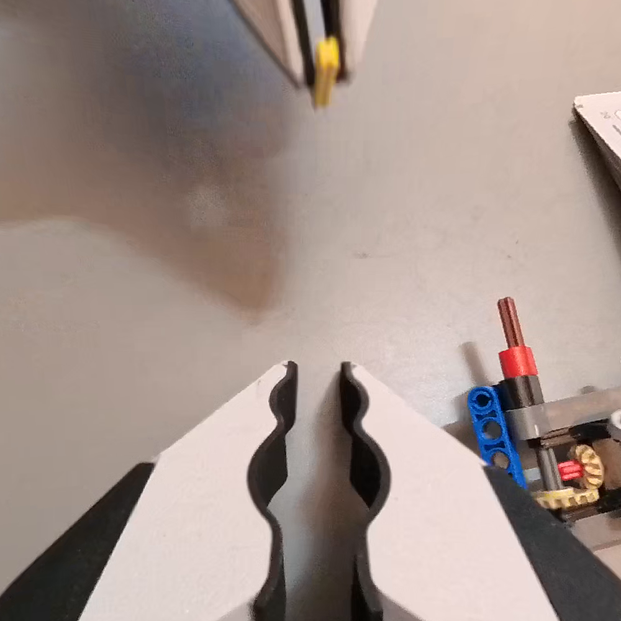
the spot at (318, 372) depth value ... 156 mm
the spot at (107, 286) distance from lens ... 168 mm
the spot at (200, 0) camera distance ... 227 mm
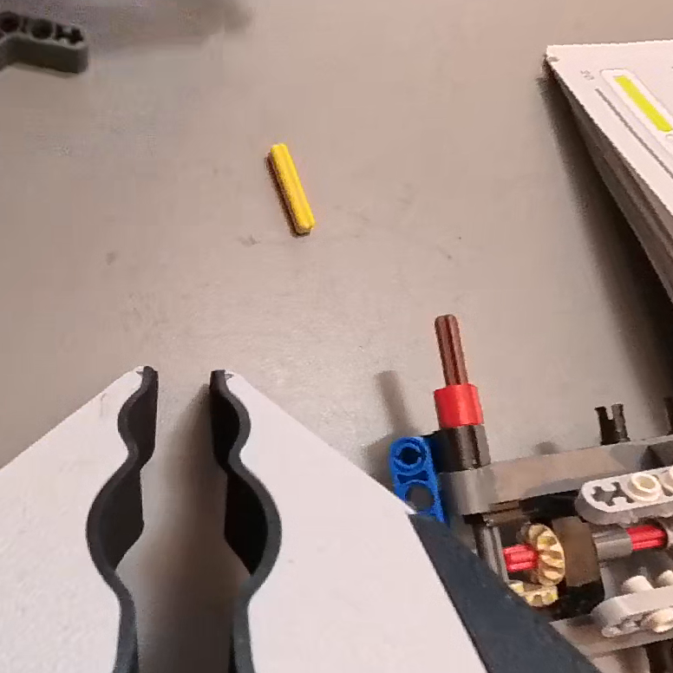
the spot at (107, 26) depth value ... 186 mm
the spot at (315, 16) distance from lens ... 207 mm
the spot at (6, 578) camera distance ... 73 mm
